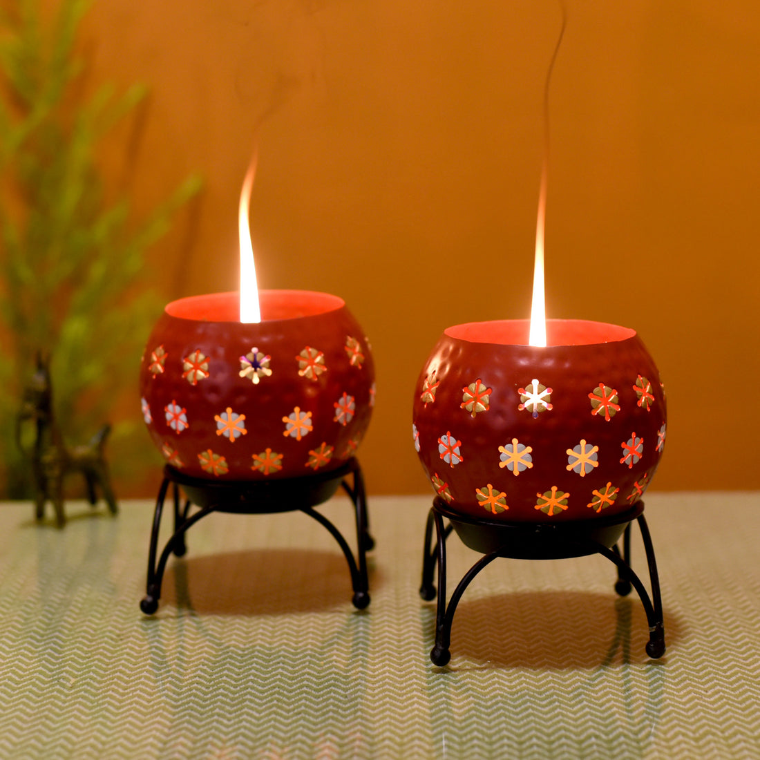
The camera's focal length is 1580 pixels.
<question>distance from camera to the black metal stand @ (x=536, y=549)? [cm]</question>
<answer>62.1 cm from the camera.</answer>
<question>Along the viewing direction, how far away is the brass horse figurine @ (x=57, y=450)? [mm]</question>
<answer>819 mm or so.</answer>
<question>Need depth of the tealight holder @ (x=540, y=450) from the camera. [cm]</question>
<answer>Its depth is about 60.2 cm.</answer>
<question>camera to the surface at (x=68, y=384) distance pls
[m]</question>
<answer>0.937 m from the camera.</answer>
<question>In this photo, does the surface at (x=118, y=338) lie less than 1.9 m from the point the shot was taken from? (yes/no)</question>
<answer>Yes</answer>
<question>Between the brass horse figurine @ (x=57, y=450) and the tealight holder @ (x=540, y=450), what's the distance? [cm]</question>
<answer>I'd say 31.6 cm.</answer>
